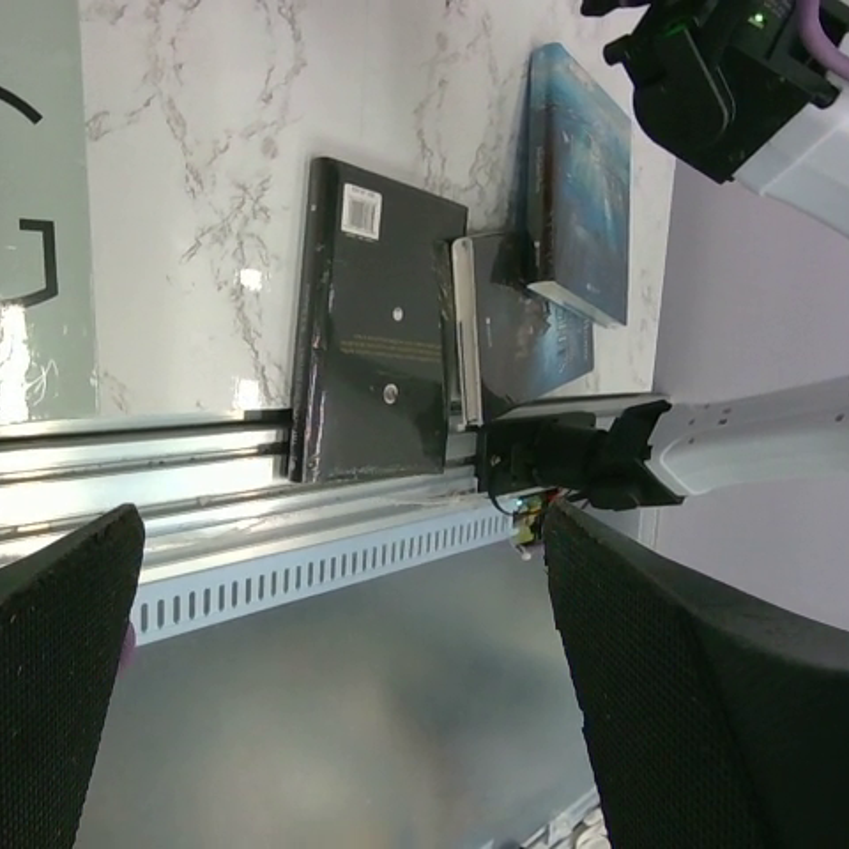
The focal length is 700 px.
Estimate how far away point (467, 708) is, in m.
0.675
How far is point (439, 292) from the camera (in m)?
0.541
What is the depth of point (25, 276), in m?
0.335
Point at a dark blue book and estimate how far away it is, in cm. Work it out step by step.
Location: (577, 128)
Edges: (579, 64), (579, 313)
Size in the image = 313 - 64 = 249 px
True size ≈ 22.5 cm
Distance = focal length * true size / size in the image = 700 * 22.5 / 249 = 63.3 cm
